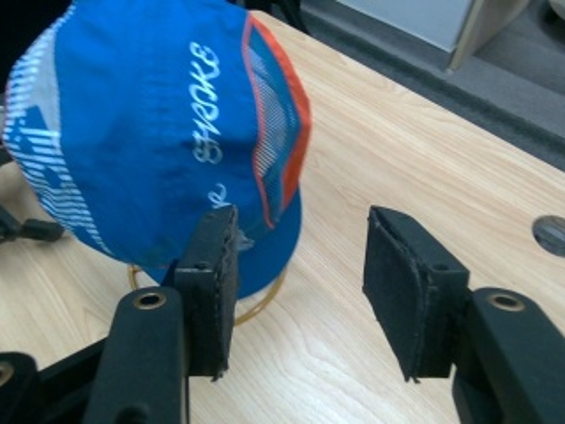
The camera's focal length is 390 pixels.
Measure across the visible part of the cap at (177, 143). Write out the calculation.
Real span ≈ 15.7 cm
Edge pixels: (5, 125), (304, 157)
Apparent span = sqrt((304 - 5)^2 + (157 - 125)^2) = 301 px
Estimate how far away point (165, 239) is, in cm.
19.1
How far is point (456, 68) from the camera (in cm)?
146.6
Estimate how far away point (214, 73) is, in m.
0.17
